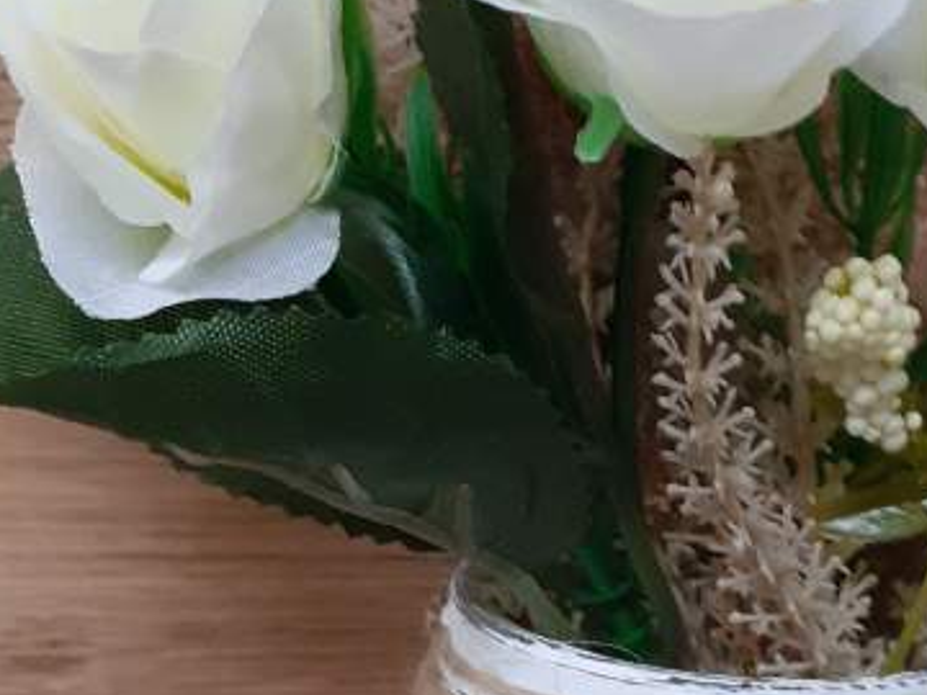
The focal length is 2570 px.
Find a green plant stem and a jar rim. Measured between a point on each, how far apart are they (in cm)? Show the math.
Green plant stem: pixel (632, 387), depth ≈ 30.7 cm
Jar rim: pixel (750, 685), depth ≈ 29.2 cm
Difference across the image ≈ 3.7 cm
Depth difference = 30.7 − 29.2 = 1.5 cm
Total distance = √(difference across the image² + depth difference²) = √(3.7² + 1.5²) = 4.0 cm
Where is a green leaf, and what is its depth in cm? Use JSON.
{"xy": [464, 57], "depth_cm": 27.9}
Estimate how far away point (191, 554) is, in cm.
37.0
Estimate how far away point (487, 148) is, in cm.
28.2
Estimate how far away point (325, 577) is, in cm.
37.1
